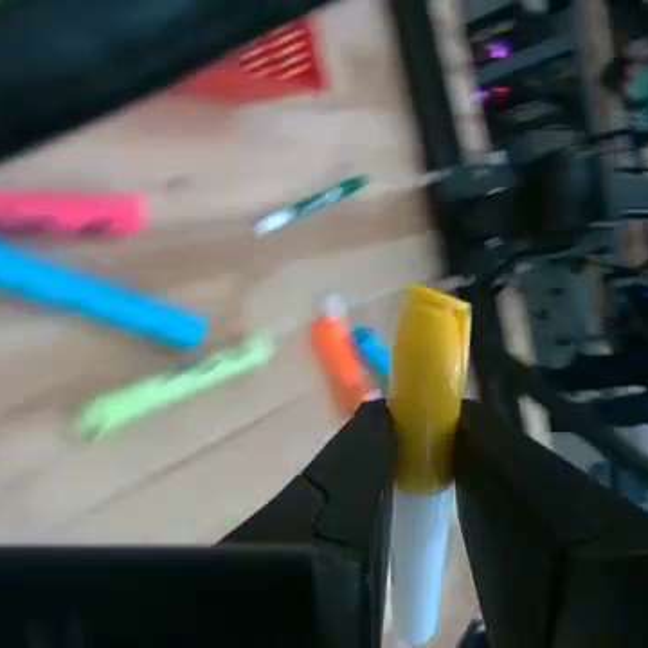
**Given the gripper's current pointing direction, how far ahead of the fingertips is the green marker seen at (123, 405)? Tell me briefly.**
I'd say 5.7 inches.

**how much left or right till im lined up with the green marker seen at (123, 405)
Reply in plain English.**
For the green marker seen at (123, 405): 5.0 inches to the left.

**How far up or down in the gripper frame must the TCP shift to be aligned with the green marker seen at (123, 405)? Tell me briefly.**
Go 2.8 inches down.

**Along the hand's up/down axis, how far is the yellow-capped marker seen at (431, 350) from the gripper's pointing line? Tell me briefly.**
A correction of 0.8 inches up.

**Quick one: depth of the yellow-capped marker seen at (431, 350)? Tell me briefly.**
Looks like 3.7 inches.

